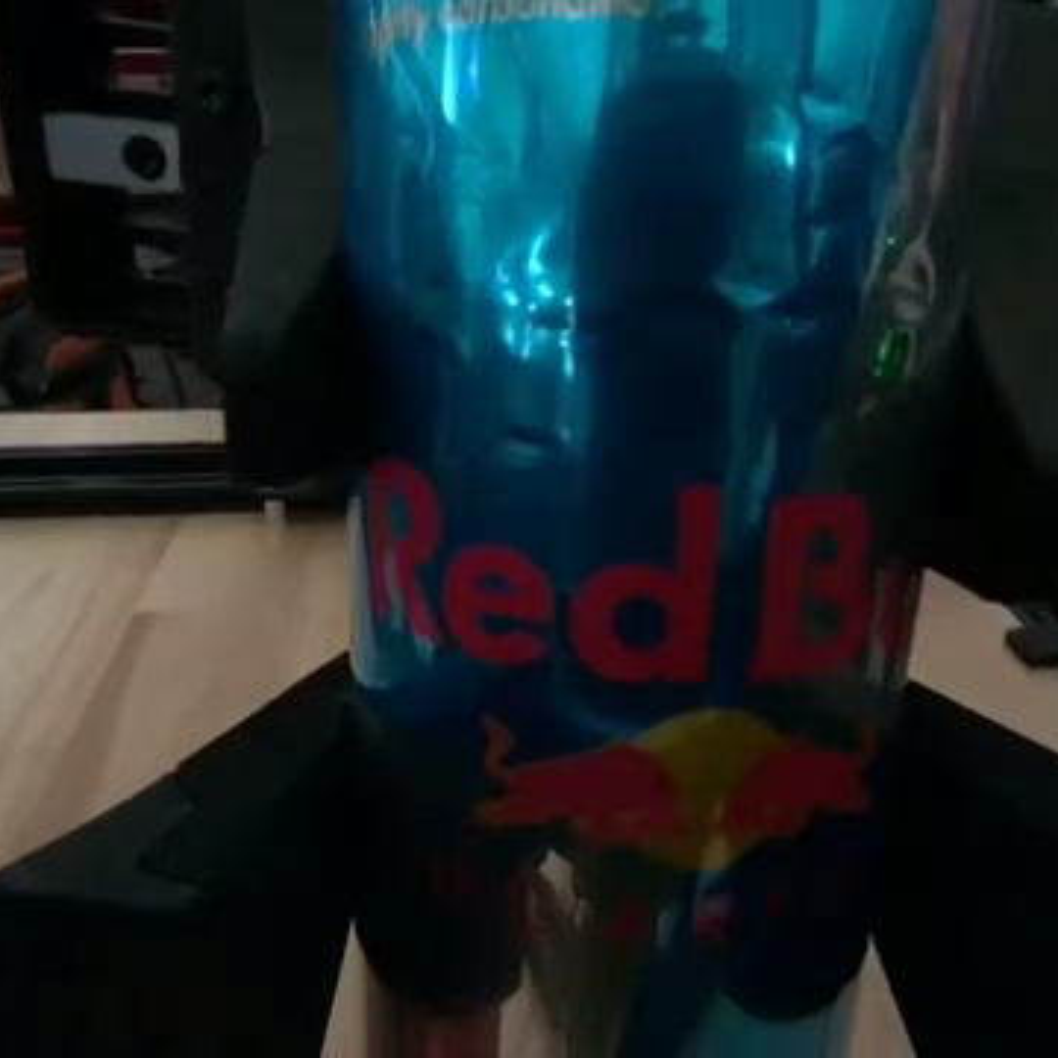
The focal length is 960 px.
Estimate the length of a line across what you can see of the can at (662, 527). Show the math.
True span ≈ 4.6 cm
Edges: (357, 527), (915, 527)
Apparent span = 915 - 357 = 558 px
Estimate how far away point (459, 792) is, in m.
0.078
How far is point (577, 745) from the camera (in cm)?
7.3
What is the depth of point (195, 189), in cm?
13.4
